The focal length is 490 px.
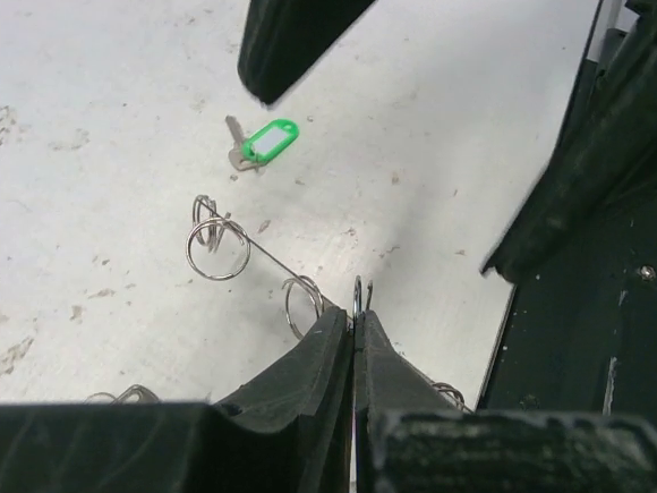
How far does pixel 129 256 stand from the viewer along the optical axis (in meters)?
0.294

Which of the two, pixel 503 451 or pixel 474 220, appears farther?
pixel 474 220

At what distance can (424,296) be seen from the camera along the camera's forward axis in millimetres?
290

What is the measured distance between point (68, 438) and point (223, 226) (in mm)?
282

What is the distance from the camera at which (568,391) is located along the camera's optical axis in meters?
0.259

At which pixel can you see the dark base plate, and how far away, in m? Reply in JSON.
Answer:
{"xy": [624, 357], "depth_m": 0.272}

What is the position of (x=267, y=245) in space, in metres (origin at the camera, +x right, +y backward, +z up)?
(-0.036, -0.304, 0.000)

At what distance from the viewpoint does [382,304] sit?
28.5cm

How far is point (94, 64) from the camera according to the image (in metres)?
0.387

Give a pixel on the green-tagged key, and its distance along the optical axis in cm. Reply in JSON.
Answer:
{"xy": [265, 143], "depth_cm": 34.9}

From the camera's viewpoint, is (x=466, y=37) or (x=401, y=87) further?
(x=466, y=37)

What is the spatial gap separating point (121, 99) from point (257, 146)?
0.109 metres

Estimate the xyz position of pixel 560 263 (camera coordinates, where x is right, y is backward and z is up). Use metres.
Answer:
(0.152, -0.308, -0.011)

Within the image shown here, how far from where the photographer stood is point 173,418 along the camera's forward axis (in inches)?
1.32

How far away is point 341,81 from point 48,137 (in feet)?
0.698

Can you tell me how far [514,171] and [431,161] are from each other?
6.3cm

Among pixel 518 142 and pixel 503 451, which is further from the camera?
pixel 518 142

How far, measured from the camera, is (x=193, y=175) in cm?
33.2

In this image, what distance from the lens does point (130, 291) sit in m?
0.282
